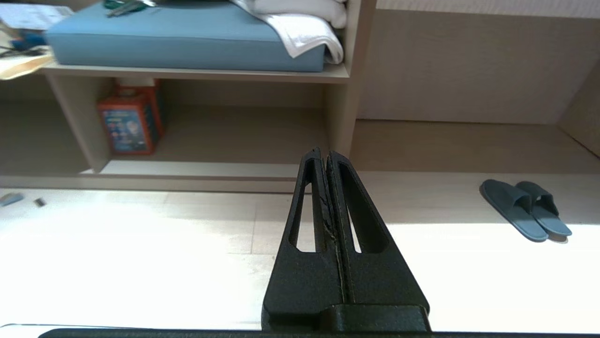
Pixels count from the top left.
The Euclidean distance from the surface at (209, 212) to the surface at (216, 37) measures 52 cm.
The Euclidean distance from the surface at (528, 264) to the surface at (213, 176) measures 100 cm.
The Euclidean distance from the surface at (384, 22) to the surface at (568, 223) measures 98 cm.
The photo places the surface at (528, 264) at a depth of 88 cm.
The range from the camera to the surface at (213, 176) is 100 cm.
